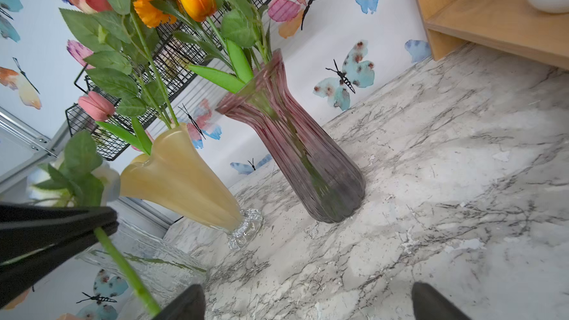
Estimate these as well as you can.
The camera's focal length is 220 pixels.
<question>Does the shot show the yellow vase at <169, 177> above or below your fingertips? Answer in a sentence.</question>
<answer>The yellow vase at <169, 177> appears above the fingertips in the shot.</answer>
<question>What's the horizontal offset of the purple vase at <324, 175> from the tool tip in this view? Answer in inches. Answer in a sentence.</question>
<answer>I need to move sideways to line up with the purple vase at <324, 175>, and the move is 1.0 inches right.</answer>
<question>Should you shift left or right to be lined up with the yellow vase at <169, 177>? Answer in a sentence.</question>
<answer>Relative to my fingers, the yellow vase at <169, 177> is on my left.</answer>
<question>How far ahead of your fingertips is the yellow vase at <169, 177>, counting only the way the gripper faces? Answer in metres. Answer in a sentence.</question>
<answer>The approach-axis offset between the TCP and the yellow vase at <169, 177> is 0.220 metres.</answer>
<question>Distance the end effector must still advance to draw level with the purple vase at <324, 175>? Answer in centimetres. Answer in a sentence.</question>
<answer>To be level with the purple vase at <324, 175>, the gripper must still advance 18.6 centimetres.</answer>
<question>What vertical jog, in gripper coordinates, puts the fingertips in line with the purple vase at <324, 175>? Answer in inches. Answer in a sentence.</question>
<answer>The gripper's vertical error to the purple vase at <324, 175>, expressed in its own frame, is 1.4 inches down.</answer>
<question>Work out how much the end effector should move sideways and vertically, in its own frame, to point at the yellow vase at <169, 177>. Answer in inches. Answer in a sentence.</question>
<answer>Aligning the claw with the yellow vase at <169, 177> in the end effector's frame takes 7.9 inches left and 2.2 inches down.</answer>
